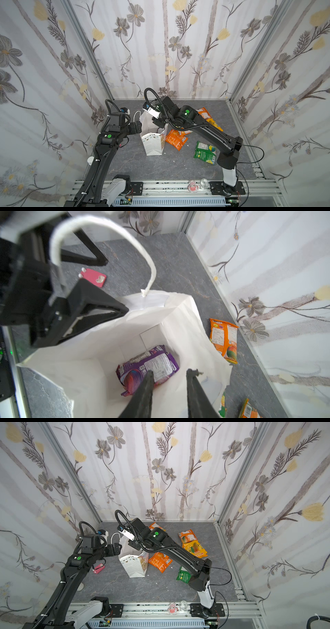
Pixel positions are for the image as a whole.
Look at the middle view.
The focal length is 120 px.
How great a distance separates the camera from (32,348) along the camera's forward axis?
9.8 cm

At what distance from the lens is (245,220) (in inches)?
16.60

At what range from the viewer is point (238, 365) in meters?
0.48

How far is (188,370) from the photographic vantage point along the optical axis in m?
0.11

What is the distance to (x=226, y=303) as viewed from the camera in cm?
59.1

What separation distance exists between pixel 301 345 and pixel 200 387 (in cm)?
56.2

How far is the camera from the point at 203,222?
0.56 metres

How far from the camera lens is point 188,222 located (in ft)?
2.01

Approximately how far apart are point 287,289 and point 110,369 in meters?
0.62

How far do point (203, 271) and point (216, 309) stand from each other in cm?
18.9

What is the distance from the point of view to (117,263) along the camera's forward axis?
17.87 inches

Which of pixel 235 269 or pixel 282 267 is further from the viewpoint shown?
pixel 235 269

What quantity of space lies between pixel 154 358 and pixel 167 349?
0.202 ft

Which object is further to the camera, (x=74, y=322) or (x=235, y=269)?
(x=235, y=269)

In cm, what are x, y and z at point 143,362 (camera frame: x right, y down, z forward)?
(-6.8, 13.2, 31.5)

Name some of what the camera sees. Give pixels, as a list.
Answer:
- purple packet (148, 366)

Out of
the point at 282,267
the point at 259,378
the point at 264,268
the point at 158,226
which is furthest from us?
the point at 158,226

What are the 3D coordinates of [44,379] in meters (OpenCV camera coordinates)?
(-0.318, 0.163, 0.296)
